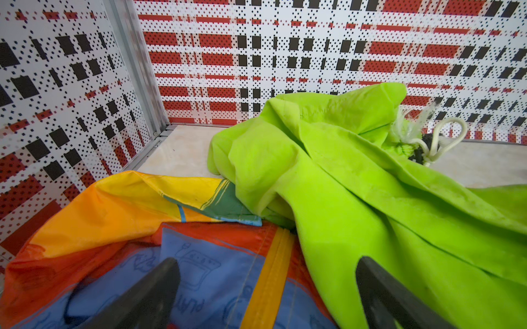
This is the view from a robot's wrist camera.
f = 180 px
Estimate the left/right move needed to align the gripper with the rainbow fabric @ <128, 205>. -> left by 4.6 in
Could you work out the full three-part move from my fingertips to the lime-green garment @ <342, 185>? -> right by 2.6 in / up by 0.1 in / forward by 2.7 in
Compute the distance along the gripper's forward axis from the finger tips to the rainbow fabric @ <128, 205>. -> 2.6 in
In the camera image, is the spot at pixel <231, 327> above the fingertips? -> no
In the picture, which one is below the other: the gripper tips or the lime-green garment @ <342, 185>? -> the gripper tips
